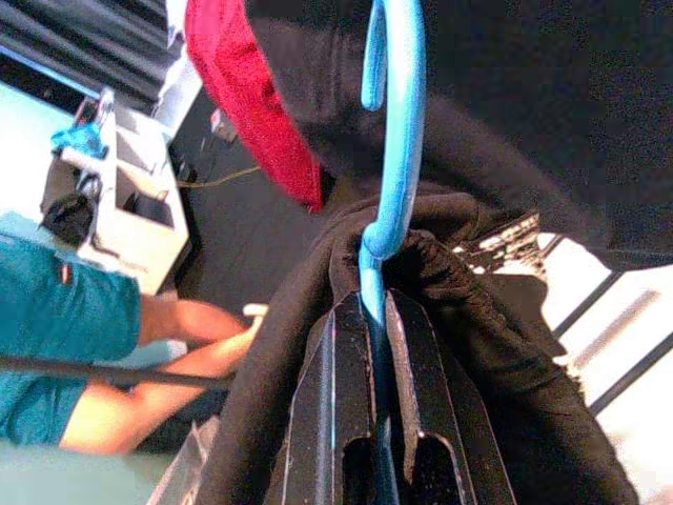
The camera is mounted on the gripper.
Checking point <419, 401> against point <282, 339>, the farther from the camera turns out to be point <282, 339>.
Comparing point <127, 329> and point <383, 368>, the more distant object is point <127, 329>.
The range from the camera to point <276, 383> is 116 millimeters.
Between point <346, 471> and point <19, 384>, the one lying at greater depth is point <19, 384>.
Point <383, 368> and point <346, 471> sit about 27 millimeters from each other.
